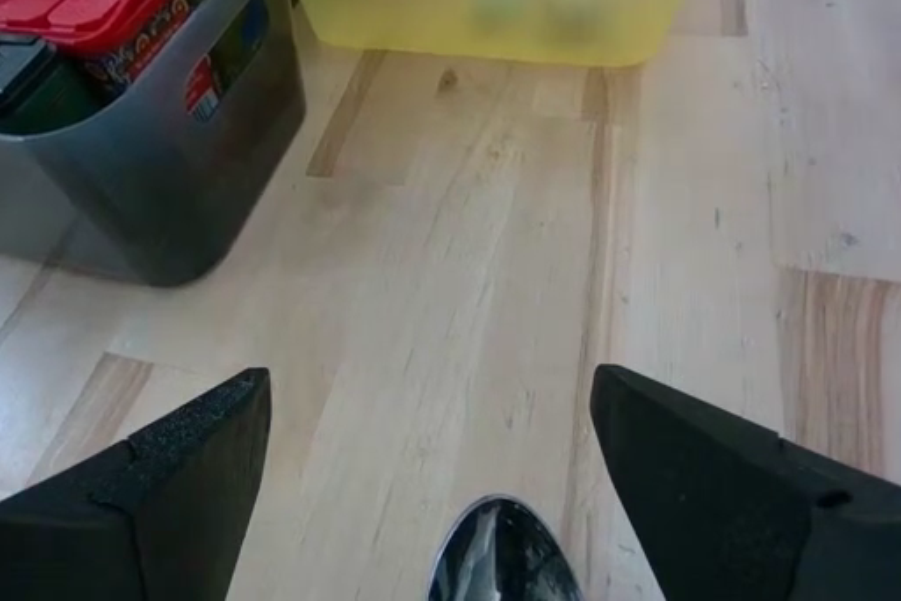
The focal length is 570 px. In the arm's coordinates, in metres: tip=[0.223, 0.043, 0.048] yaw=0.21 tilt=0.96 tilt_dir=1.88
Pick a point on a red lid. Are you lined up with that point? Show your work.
Red lid: pixel (69, 0)
Spot straight below the gripper: (450, 484)
Gap right in the picture ~ -0.106 m
Gap up in the picture ~ 0.129 m
Picture right, in the arm's axes = (cos(yaw), sin(yaw)) = (cos(0.21), sin(0.21)) = (0.978, 0.208)
Picture up, in the arm's axes = (-sin(yaw), cos(yaw)) = (-0.208, 0.978)
Move = gap right * picture right + gap up * picture up = -0.106 * (0.978, 0.208) + 0.129 * (-0.208, 0.978) = (-0.131, 0.104) m
Target = tip + move = (0.223, 0.043) + (-0.131, 0.104) = (0.092, 0.147) m
Length of the move = sqrt((-0.131)**2 + 0.104**2) = 0.167 m
Lined up (within 0.02 m)? 0.167 >= 0.02, so no
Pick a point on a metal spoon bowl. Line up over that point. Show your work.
Metal spoon bowl: pixel (504, 550)
Spot straight below the gripper: (450, 484)
Gap right in the picture ~ 0.012 m
Gap up in the picture ~ -0.022 m
Picture right, in the arm's axes = (cos(yaw), sin(yaw)) = (cos(0.21), sin(0.21)) = (0.978, 0.208)
Picture up, in the arm's axes = (-sin(yaw), cos(yaw)) = (-0.208, 0.978)
Move = gap right * picture right + gap up * picture up = 0.012 * (0.978, 0.208) + (-0.022) * (-0.208, 0.978) = (0.016, -0.019) m
Target = tip + move = (0.223, 0.043) + (0.016, -0.019) = (0.239, 0.024) m
Length of the move = sqrt(0.016**2 + (-0.019)**2) = 0.025 m
Lined up before the move (within 0.02 m)? 0.025 >= 0.02, so no
